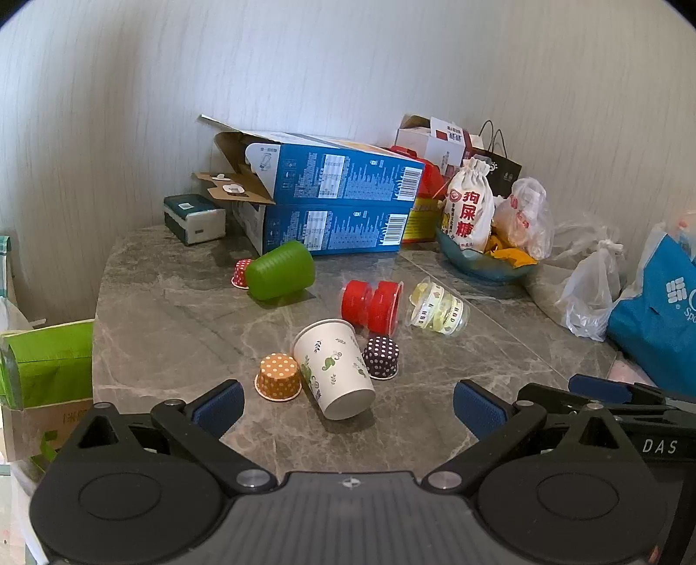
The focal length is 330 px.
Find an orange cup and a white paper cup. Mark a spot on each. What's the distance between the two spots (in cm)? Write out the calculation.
Orange cup: pixel (279, 377), depth: about 30.3 cm
White paper cup: pixel (333, 367), depth: about 29.2 cm
Difference in the image plane: about 5.4 cm
Depth difference = 30.3 - 29.2 = 1.1 cm
Total distance = sqrt(difference in the image plane^2 + depth difference^2) = sqrt(5.4^2 + 1.1^2) = 5.5 cm
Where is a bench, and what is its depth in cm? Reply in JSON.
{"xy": [174, 326], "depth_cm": 37.1}
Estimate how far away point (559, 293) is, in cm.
55.9
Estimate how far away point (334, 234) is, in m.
0.599
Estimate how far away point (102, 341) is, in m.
0.316
